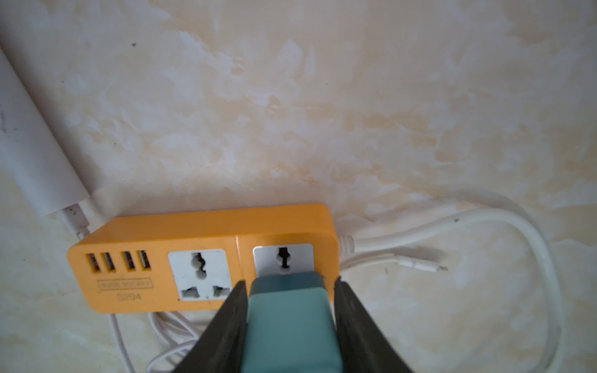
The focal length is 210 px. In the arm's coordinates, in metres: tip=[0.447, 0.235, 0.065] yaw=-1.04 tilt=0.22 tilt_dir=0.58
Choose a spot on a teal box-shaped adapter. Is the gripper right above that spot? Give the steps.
Teal box-shaped adapter: pixel (290, 316)
Spot straight below the gripper: (293, 297)
Error right in the picture: about -0.001 m
Error up in the picture: about 0.005 m, ignoring height (the point only appears below the landing spot because of the viewpoint)
Picture right, in the arm's axes = (cos(yaw), sin(yaw)) = (cos(-1.04), sin(-1.04)) = (0.506, -0.862)
Picture up, in the arm's axes = (-sin(yaw), cos(yaw)) = (0.862, 0.506)
Move = error right * picture right + error up * picture up = -0.001 * (0.506, -0.862) + 0.005 * (0.862, 0.506) = (0.004, 0.003) m
Target = tip + move = (0.447, 0.235) + (0.004, 0.003) = (0.451, 0.238) m
Distance to move = sqrt(0.004^2 + 0.003^2) = 0.005 m
Lined up (within 0.02 m)? 0.005 < 0.02, so yes
